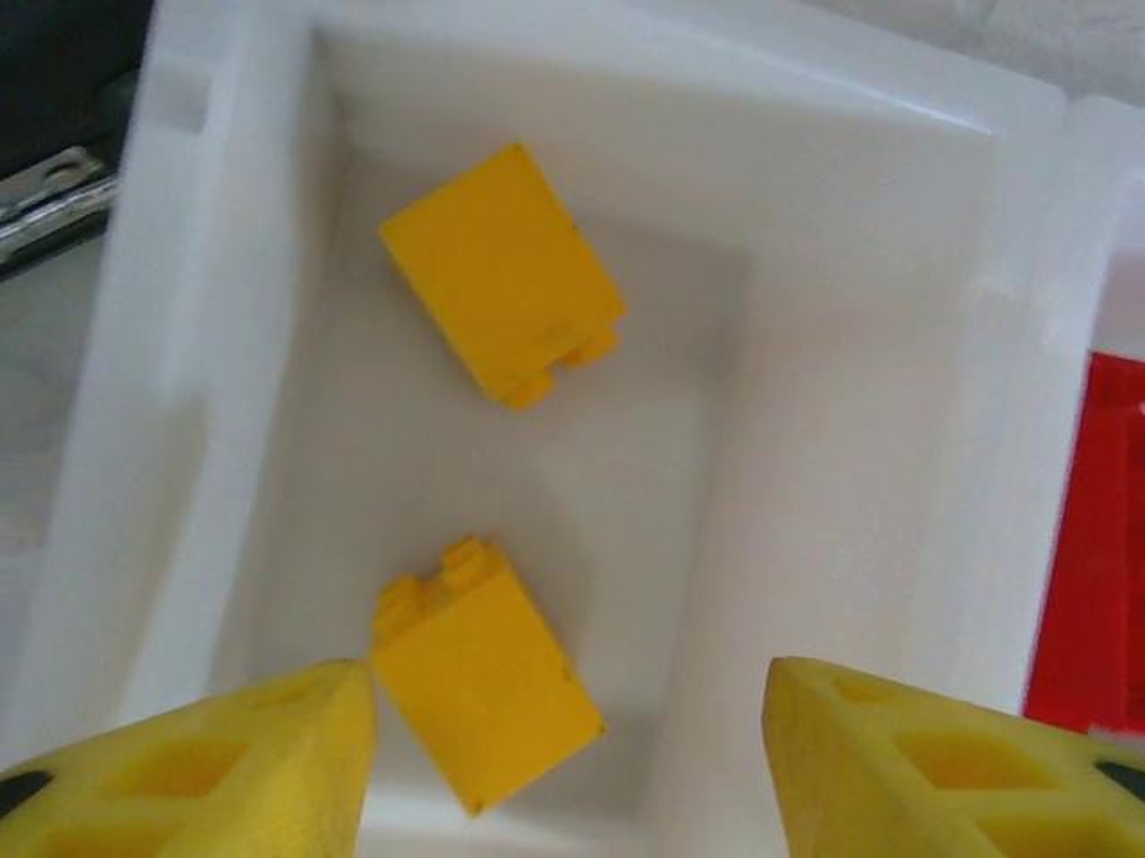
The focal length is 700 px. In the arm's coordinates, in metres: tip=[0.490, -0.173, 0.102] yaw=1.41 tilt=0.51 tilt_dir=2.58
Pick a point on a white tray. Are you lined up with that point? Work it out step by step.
White tray: at (859, 447)
Where the gripper would land: (521, 621)
Error right in the image ≈ 0.053 m
Error up in the image ≈ 0.033 m
Image right, in the arm's axes = (cos(yaw), sin(yaw)) = (cos(1.41), sin(1.41)) = (0.160, 0.987)
Image up, in the arm's axes = (-sin(yaw), cos(yaw)) = (-0.987, 0.160)
Move = error right * image right + error up * image up = 0.053 * (0.160, 0.987) + 0.033 * (-0.987, 0.160) = (-0.024, 0.058) m
Target = tip + move = (0.490, -0.173) + (-0.024, 0.058) = (0.466, -0.115) m
Length of the move = sqrt((-0.024)^2 + 0.058^2) = 0.063 m
Lined up (within 0.02 m)? 0.063 >= 0.02, so no
